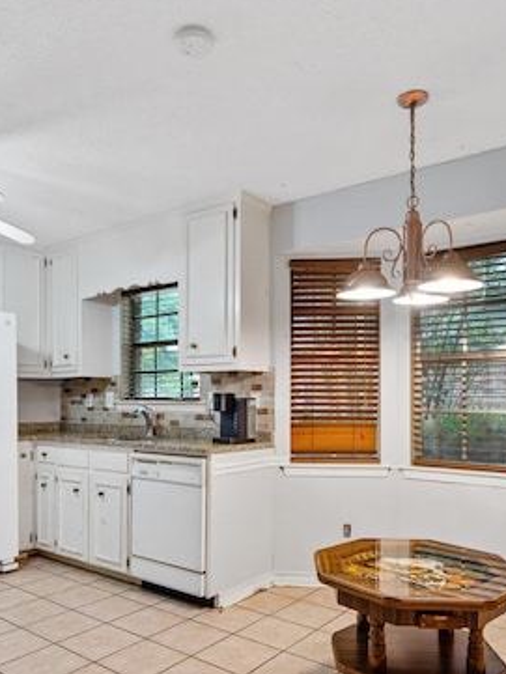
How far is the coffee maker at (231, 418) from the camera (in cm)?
372.3
